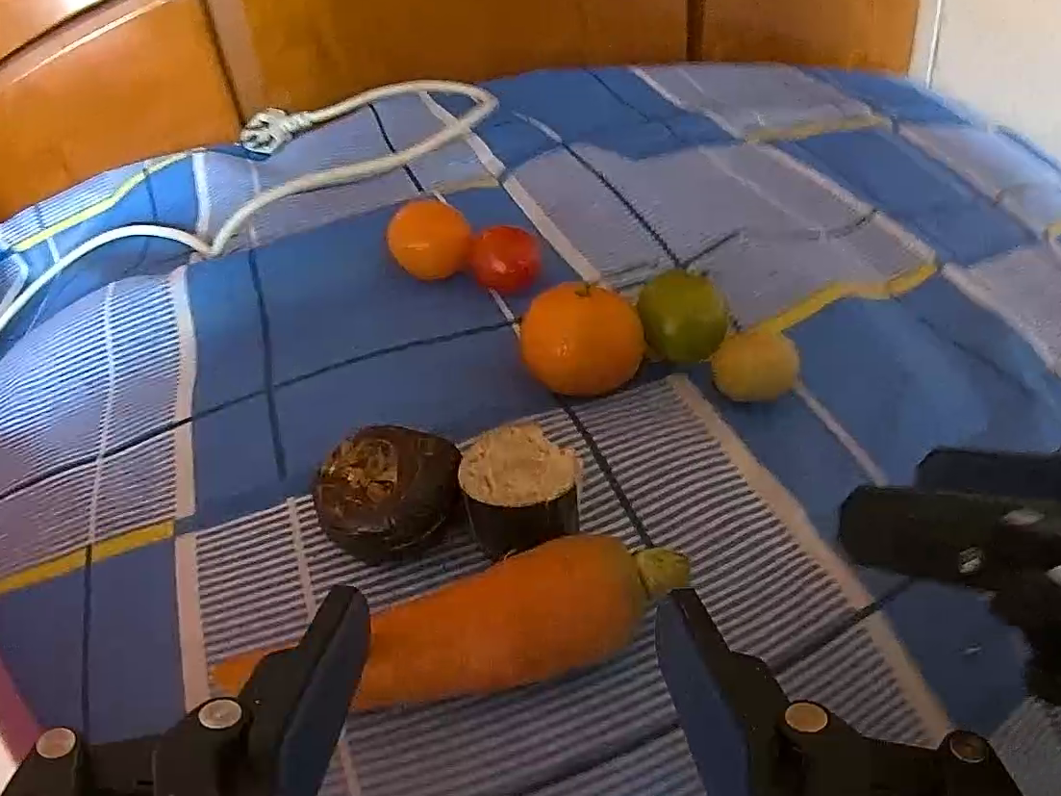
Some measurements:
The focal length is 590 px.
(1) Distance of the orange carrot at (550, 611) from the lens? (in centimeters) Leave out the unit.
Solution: 12.0
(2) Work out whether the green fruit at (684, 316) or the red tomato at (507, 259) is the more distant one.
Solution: red tomato
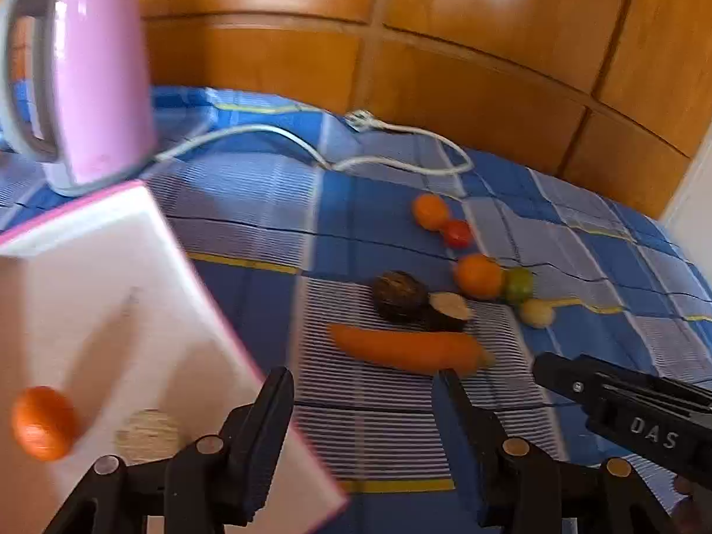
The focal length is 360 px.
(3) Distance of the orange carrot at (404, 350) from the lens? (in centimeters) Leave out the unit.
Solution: 21.3
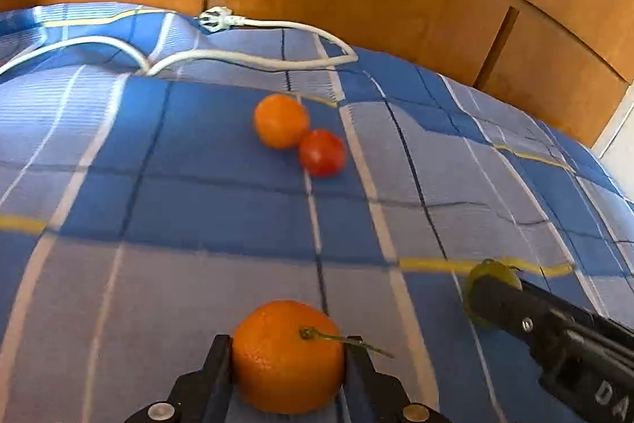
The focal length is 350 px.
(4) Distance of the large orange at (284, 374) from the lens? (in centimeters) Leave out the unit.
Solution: 10.0
